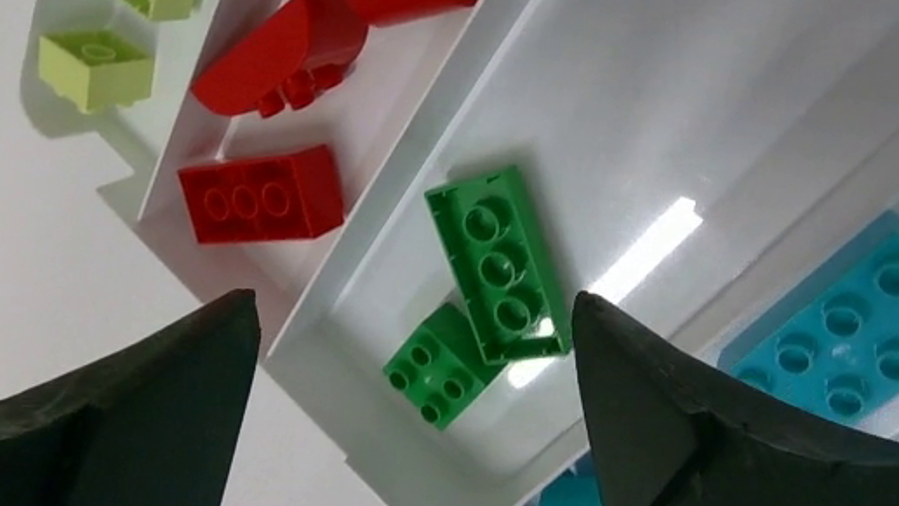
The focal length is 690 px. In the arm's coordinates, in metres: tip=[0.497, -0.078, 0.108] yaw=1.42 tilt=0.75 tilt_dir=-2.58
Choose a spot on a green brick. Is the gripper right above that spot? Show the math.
Green brick: pixel (484, 216)
Spot straight below the gripper: (562, 206)
Offset right in the picture: about -0.024 m
Offset up in the picture: about -0.005 m
Picture right, in the arm's axes = (cos(yaw), sin(yaw)) = (cos(1.42), sin(1.42)) = (0.150, 0.989)
Picture up, in the arm's axes = (-sin(yaw), cos(yaw)) = (-0.989, 0.150)
Move = offset right * picture right + offset up * picture up = -0.024 * (0.150, 0.989) + (-0.005) * (-0.989, 0.150) = (0.001, -0.024) m
Goal = tip + move = (0.497, -0.078) + (0.001, -0.024) = (0.498, -0.102) m
Distance to move = sqrt(0.001^2 + (-0.024)^2) = 0.024 m
Lined up (within 0.02 m)? 0.024 >= 0.02, so no
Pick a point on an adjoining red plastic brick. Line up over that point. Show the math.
Adjoining red plastic brick: pixel (268, 199)
Spot straight below the gripper: (562, 206)
Offset right in the picture: about -0.105 m
Offset up in the picture: about -0.008 m
Picture right, in the arm's axes = (cos(yaw), sin(yaw)) = (cos(1.42), sin(1.42)) = (0.150, 0.989)
Picture up, in the arm's axes = (-sin(yaw), cos(yaw)) = (-0.989, 0.150)
Move = offset right * picture right + offset up * picture up = -0.105 * (0.150, 0.989) + (-0.008) * (-0.989, 0.150) = (-0.008, -0.105) m
Goal = tip + move = (0.497, -0.078) + (-0.008, -0.105) = (0.489, -0.183) m
Distance to move = sqrt((-0.008)^2 + (-0.105)^2) = 0.105 m
Lined up already (within 0.02 m)? 0.105 >= 0.02, so no
